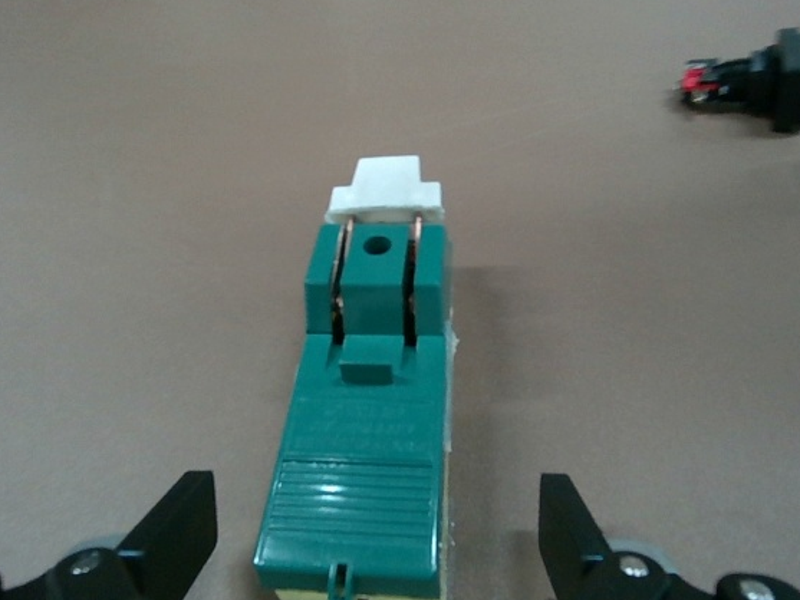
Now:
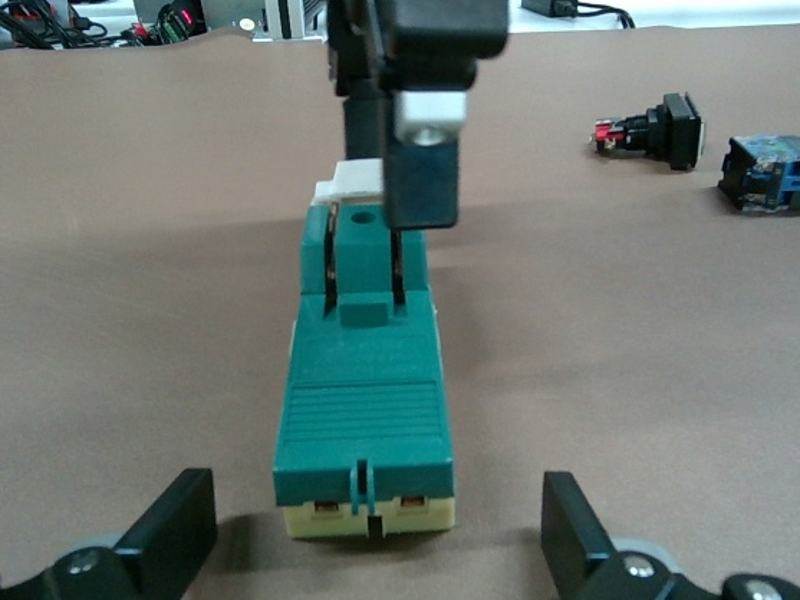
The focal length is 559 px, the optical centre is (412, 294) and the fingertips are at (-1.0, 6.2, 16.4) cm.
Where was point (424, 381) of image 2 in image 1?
[420, 463]
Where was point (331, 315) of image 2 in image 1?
[335, 359]
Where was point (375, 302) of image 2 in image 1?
[377, 362]
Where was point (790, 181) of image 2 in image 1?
out of view
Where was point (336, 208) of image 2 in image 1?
[352, 224]
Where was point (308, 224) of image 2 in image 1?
[316, 253]
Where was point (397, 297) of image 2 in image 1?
[408, 341]
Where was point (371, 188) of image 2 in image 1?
[392, 201]
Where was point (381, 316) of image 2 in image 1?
[385, 375]
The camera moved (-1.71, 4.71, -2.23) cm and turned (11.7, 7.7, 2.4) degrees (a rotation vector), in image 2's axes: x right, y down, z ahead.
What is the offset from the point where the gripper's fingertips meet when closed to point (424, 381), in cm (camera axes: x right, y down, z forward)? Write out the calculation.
Same point in image 1: (420, 463)
Lens distortion: small
Without the rotation = (420, 463) rotated by (-11.7, -7.7, -2.4) degrees = (352, 601)
Disparity in y = 601 − 381 = 220 px
Pixels from centre = 601 − 294 = 307 px
Depth = (focal length × move down − pixels from centre × move ahead) ÷ disparity = (559 × 4.71 − 307 × (-2.23)) ÷ 220 = (2632.89 − (-684.61)) ÷ 220 = 3317.5 ÷ 220 = 15.1 cm
Right of the camera = (x − centre x) × depth ÷ focal length = (424 − 412) × 15.1 ÷ 559 = 0.3 cm
Down from the camera = (y − centre y) × depth ÷ focal length = (381 − 294) × 15.1 ÷ 559 = 2.4 cm
From the fingertips = (right, down, depth) − fingertips = (0.3, 2.4, 15.1) − (-1.0, 6.2, 16.4) = (1.3, -3.8, -1.3) cm
Is that point where the fingertips would close? no
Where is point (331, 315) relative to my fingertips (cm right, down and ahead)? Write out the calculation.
Same point in image 1: (335, 359)
Lens distortion: small
Without the rotation = (335, 359) rotated by (-11.7, -7.7, -2.4) degrees = (256, 488)
Disparity in y = 488 − 315 = 173 px
Pixels from centre = 488 − 294 = 194 px
Depth = (focal length × move down − pixels from centre × move ahead) ÷ disparity = (559 × 4.71 − 194 × (-2.23)) ÷ 173 = (2632.89 − (-432.62)) ÷ 173 = 3065.51 ÷ 173 = 17.7 cm
Right of the camera = (x − centre x) × depth ÷ focal length = (331 − 412) × 17.7 ÷ 559 = -2.6 cm
Down from the camera = (y − centre y) × depth ÷ focal length = (315 − 294) × 17.7 ÷ 559 = 0.7 cm
From the fingertips = (right, down, depth) − fingertips = (-2.6, 0.7, 17.7) − (-1.0, 6.2, 16.4) = (-1.6, -5.5, 1.3) cm
Is that point where the fingertips would close? no
